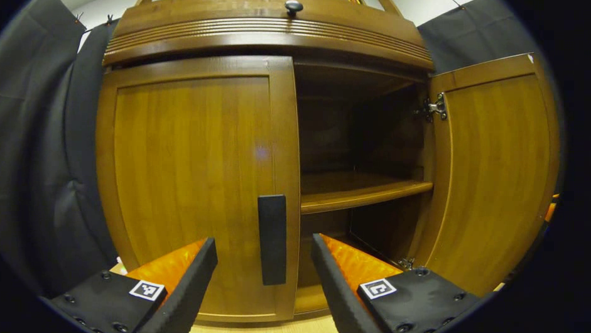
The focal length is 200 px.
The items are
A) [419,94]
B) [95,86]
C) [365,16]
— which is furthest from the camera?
[95,86]

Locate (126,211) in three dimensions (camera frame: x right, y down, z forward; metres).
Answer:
(-0.224, 0.078, 0.196)

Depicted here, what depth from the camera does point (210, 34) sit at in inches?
7.35

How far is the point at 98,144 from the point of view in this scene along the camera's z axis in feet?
0.564

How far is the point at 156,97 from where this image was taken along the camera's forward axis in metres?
0.191

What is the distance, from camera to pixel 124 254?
0.198m

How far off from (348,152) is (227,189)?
490 millimetres

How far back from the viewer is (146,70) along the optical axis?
17.9cm

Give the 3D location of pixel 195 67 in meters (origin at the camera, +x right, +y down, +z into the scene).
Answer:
(-0.121, -0.140, 0.199)

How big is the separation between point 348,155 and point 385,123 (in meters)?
0.199

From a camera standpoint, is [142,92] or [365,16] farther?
[365,16]

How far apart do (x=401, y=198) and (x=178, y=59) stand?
537mm

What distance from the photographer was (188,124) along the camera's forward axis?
0.687ft

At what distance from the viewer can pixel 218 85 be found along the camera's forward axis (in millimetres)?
212

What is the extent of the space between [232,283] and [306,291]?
0.243m

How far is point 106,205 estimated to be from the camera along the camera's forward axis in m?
0.184

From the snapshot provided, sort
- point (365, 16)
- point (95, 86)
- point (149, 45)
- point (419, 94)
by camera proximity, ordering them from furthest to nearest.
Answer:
point (95, 86), point (419, 94), point (365, 16), point (149, 45)

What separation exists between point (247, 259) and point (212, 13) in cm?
40.1

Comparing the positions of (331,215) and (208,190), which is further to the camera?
(331,215)

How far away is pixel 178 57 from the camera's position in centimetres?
19.2

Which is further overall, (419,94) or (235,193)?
(419,94)

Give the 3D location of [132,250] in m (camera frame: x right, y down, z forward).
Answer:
(-0.234, 0.155, 0.203)

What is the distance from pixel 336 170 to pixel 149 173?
507 millimetres
